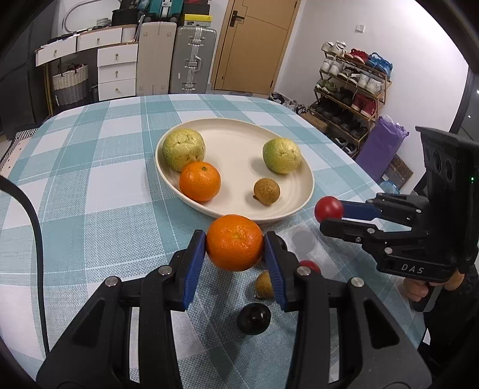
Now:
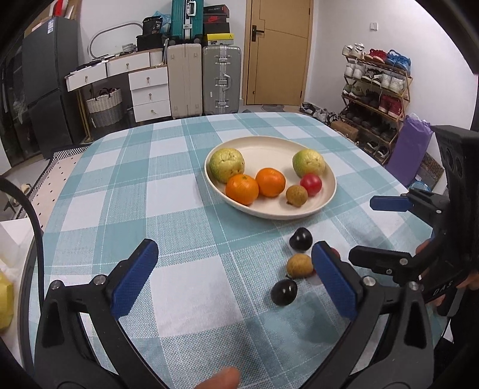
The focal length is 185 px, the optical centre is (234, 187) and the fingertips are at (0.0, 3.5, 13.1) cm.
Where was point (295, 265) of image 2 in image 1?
[267, 286]
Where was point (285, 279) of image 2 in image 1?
[255, 303]
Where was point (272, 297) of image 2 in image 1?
[239, 324]
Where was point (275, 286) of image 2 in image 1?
[243, 312]
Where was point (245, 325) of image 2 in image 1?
[207, 357]
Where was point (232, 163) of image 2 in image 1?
[189, 146]
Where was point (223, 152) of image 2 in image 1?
[179, 133]
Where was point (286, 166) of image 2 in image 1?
[255, 155]
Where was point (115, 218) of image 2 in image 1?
[52, 214]
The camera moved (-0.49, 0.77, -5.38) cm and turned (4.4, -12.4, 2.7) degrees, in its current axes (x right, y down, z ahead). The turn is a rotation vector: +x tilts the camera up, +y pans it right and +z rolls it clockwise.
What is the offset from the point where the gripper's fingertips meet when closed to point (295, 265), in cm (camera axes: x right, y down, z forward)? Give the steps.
Match in image 1: (267, 286)
Lens distortion: noticeable, but triangulation still works here
Corrected for the turn = (267, 286) rotated by (-4.4, 12.4, -2.7) degrees = (319, 310)
Disparity in y = 310 - 265 = 45 px
Pixels from centre = 310 - 187 = 123 px
Depth = (focal length * move down - pixels from centre * move ahead) / disparity = (185 * 0.77 - 123 * (-5.38)) / 45 = (142.45 - (-661.74)) / 45 = 804.19 / 45 = 17.9 cm
Right of the camera ≈ 6.6 cm
Down from the camera ≈ 8.5 cm
Offset = (right, down, depth) - fingertips = (6.6, 8.5, 17.9) - (0.0, 3.5, 13.1) = (6.6, 5.0, 4.8) cm
Would closing now pinch that exact spot? no
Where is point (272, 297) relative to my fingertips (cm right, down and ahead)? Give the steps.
Match in image 1: (239, 324)
Lens distortion: too large to triangulate
Estimated depth ≈ 15.5 cm
Right of the camera ≈ 3.8 cm
Down from the camera ≈ 10.8 cm
Offset = (right, down, depth) - fingertips = (3.8, 10.8, 15.5) - (0.0, 3.5, 13.1) = (3.8, 7.3, 2.4) cm
Would closing now pinch that exact spot? no
